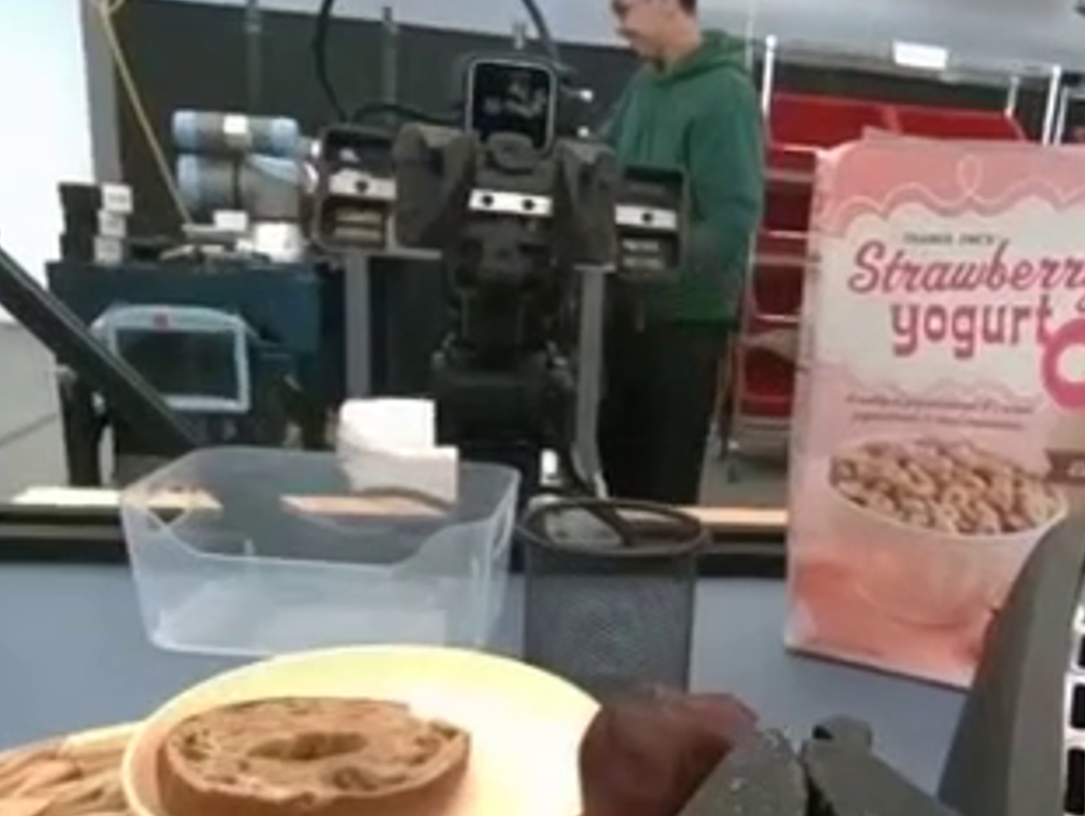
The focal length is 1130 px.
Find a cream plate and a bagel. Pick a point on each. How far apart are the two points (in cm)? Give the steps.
Cream plate: pixel (505, 814), depth ≈ 41.8 cm
Bagel: pixel (299, 765), depth ≈ 40.8 cm
Difference across the image ≈ 7.6 cm
Depth difference = 41.8 − 40.8 = 1.0 cm
Distance = √(difference across the image² + depth difference²) = √(7.6² + 1.0²) = 7.7 cm
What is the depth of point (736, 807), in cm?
8.6
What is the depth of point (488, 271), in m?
0.561
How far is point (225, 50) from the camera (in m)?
3.925
